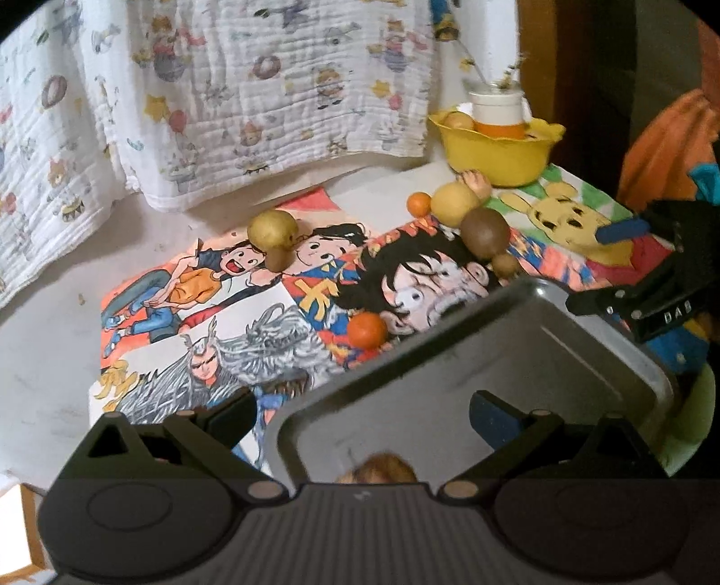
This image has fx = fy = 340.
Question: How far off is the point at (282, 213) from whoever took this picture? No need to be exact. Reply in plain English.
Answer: The point at (282, 213) appears at a camera distance of 0.39 m.

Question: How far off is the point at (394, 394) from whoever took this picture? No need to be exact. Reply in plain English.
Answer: The point at (394, 394) appears at a camera distance of 0.25 m.

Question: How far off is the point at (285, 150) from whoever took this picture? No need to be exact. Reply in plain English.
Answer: The point at (285, 150) appears at a camera distance of 0.40 m.

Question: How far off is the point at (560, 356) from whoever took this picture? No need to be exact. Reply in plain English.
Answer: The point at (560, 356) appears at a camera distance of 0.25 m.

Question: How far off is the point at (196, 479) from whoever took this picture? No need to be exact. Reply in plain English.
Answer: The point at (196, 479) appears at a camera distance of 0.06 m.

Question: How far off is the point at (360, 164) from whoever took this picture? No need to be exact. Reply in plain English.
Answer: The point at (360, 164) appears at a camera distance of 0.49 m.

